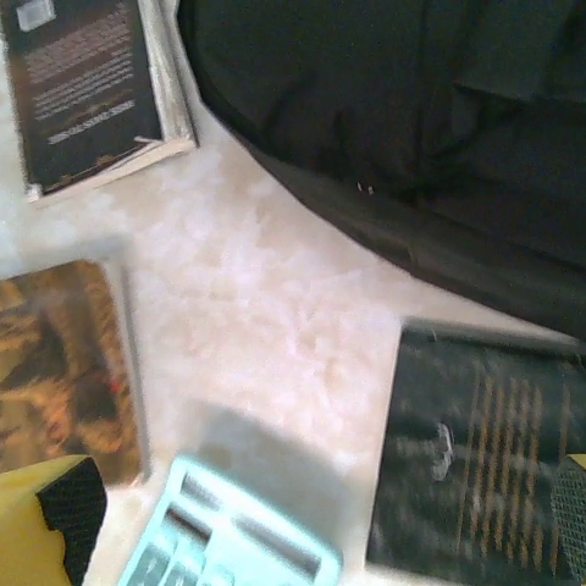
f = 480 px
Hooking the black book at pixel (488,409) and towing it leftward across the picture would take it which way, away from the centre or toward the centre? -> toward the centre
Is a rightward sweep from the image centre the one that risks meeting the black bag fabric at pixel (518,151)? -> yes
